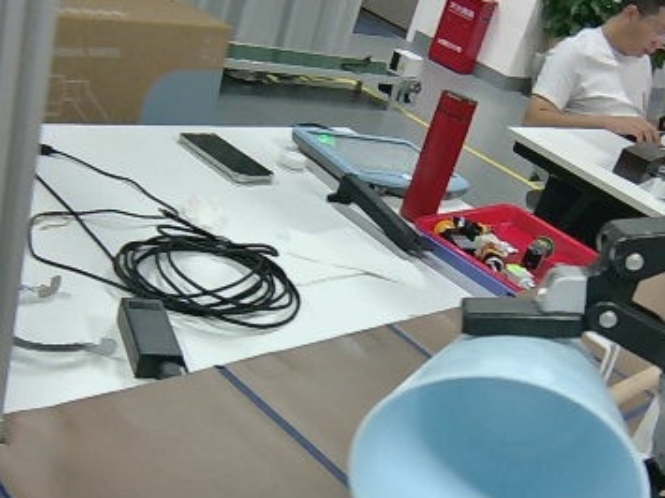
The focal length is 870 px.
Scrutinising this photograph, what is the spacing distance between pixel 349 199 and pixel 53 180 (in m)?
0.47

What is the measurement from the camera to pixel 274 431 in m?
0.72

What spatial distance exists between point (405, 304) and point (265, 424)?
1.565 feet

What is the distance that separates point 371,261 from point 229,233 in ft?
0.69

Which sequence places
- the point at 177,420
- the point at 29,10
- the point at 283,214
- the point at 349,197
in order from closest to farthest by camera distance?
the point at 29,10, the point at 177,420, the point at 283,214, the point at 349,197

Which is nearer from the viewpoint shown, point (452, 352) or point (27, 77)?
point (452, 352)

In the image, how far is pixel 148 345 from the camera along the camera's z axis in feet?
2.86

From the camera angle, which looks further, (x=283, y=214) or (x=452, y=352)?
(x=283, y=214)

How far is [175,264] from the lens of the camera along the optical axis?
1.07 meters

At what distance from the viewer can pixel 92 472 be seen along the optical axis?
618mm

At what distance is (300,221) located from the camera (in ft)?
4.30

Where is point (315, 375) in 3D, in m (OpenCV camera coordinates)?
(-0.016, 0.120, 0.818)

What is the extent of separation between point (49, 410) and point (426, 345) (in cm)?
41.8

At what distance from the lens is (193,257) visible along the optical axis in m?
1.10

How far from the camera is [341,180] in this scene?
4.768 ft

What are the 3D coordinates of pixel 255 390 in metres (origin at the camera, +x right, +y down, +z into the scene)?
(-0.068, 0.125, 0.767)

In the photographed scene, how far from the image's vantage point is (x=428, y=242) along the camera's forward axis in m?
1.34

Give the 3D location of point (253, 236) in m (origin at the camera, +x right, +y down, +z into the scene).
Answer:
(-0.108, -0.016, 1.217)

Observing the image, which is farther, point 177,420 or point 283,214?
point 283,214

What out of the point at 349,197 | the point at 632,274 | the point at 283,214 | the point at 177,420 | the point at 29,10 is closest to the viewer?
the point at 632,274

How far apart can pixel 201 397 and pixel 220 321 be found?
258mm

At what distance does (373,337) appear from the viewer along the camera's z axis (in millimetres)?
920

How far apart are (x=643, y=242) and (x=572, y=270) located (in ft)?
0.10
